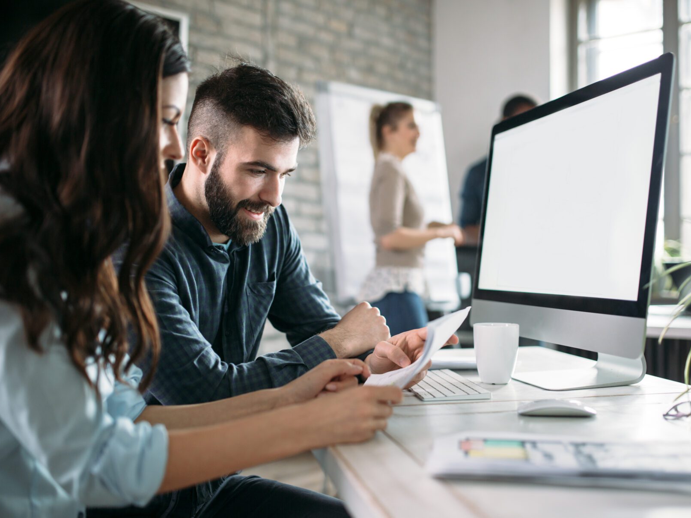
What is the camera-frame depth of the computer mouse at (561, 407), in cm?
75.4
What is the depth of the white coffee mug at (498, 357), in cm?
98.5
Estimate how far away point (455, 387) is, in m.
0.93
